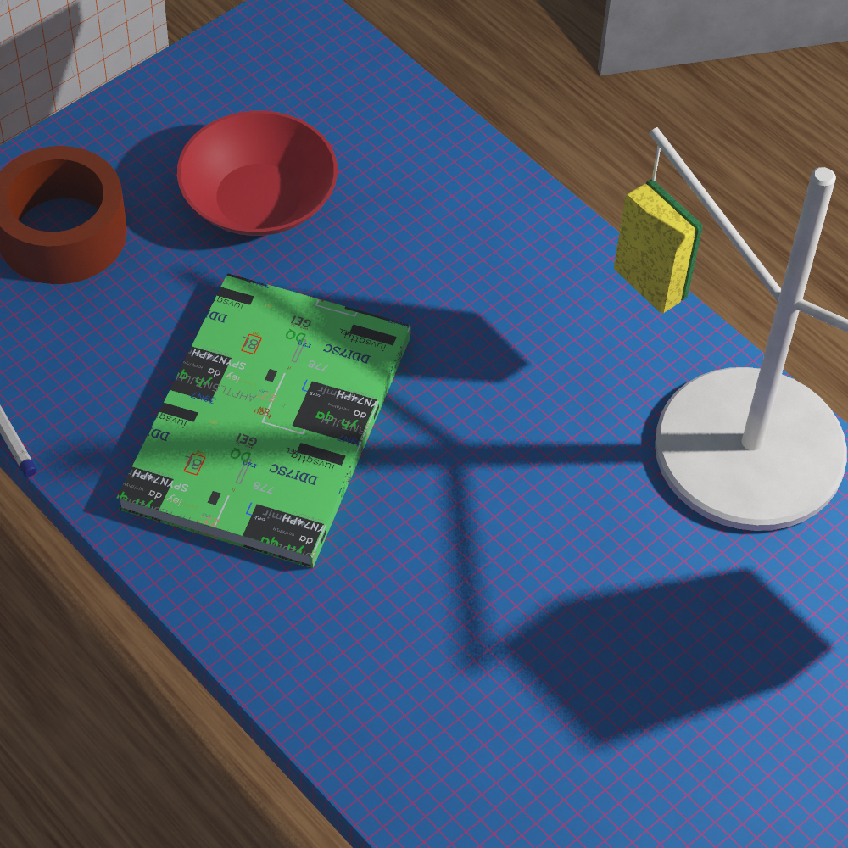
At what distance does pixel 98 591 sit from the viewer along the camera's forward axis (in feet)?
7.878

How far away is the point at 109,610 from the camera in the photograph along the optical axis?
7.836ft

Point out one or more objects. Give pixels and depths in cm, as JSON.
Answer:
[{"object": "sponge", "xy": [657, 246], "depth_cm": 157.6}, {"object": "bowl", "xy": [257, 172], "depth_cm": 181.8}]

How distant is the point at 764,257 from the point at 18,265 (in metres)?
1.211

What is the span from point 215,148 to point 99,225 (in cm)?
14.1

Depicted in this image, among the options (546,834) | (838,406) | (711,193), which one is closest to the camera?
(546,834)

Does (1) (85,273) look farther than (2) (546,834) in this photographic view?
Yes

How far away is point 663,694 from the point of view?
1.555 meters

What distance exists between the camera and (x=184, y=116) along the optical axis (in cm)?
185.7

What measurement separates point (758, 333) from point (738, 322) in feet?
0.093

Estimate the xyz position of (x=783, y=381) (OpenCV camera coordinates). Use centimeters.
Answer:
(28.0, -3.3, 169.8)

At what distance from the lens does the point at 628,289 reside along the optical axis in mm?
1764

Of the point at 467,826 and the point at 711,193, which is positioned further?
the point at 711,193

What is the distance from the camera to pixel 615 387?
1707 mm

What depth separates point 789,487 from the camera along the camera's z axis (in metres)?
1.642

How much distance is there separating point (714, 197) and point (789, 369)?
0.276 m

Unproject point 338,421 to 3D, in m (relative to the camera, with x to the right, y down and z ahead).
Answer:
(-0.065, -0.002, 1.662)

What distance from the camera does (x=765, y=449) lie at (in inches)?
65.39
